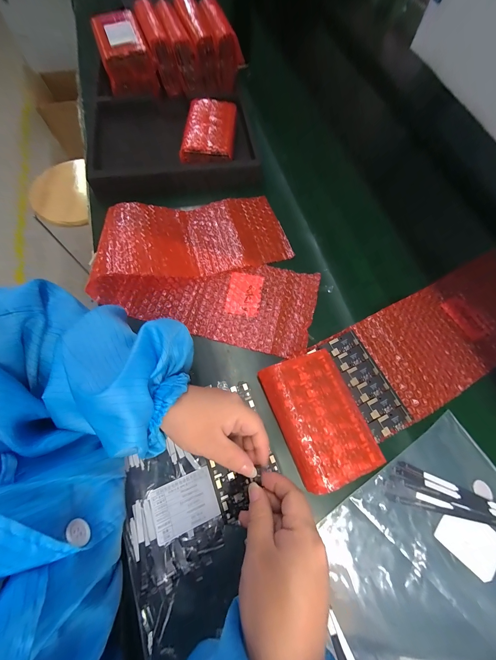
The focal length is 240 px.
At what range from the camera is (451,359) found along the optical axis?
33.9 centimetres

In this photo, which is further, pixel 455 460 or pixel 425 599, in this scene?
pixel 455 460

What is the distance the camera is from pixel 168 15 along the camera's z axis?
418 millimetres

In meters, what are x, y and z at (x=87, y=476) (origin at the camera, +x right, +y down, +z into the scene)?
(-0.130, 0.119, 0.196)

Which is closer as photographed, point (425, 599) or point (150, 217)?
point (425, 599)

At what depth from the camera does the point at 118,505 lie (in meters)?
0.228

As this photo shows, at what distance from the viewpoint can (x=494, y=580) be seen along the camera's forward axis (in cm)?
24.8

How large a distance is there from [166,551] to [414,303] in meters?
0.448

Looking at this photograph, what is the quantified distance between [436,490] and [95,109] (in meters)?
0.852

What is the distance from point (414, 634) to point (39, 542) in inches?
13.38

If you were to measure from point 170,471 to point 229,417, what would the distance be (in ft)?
0.434

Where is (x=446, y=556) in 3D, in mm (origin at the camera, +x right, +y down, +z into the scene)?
(210, 240, 256)

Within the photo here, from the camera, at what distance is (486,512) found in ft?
0.880

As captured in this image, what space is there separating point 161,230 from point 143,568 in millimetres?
416

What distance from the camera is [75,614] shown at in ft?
0.562

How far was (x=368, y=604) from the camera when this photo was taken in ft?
0.774

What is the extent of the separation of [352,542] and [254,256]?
379 mm

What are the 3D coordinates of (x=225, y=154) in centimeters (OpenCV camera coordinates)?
(-3.9, -30.1, 41.2)

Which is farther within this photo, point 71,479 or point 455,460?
point 455,460

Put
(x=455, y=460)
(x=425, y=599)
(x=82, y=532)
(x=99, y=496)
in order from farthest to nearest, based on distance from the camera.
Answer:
(x=455, y=460)
(x=425, y=599)
(x=99, y=496)
(x=82, y=532)

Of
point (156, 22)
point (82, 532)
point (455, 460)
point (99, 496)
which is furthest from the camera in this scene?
point (156, 22)

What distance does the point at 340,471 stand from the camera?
0.852ft

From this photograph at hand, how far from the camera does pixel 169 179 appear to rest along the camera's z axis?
417mm
